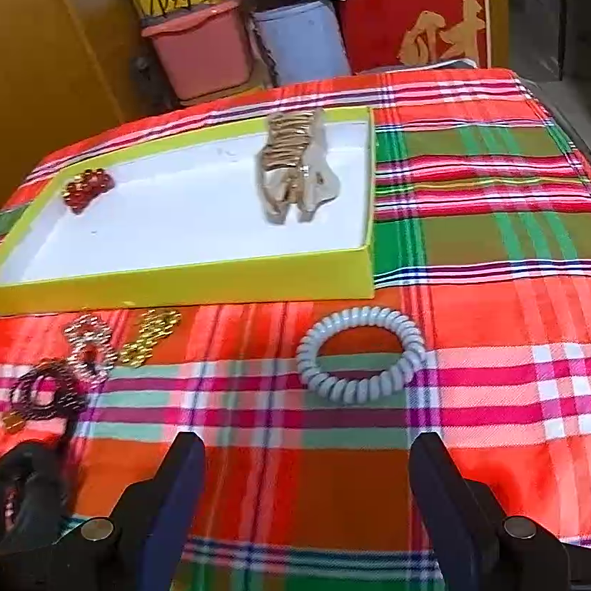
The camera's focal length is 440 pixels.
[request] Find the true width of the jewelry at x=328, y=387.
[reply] About 56 millimeters across.
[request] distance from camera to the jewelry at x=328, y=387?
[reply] 179 millimeters or so.
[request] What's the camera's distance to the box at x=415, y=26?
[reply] Looks like 893 millimeters.
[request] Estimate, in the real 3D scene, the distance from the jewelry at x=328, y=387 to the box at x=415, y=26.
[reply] I get 1108 millimeters.
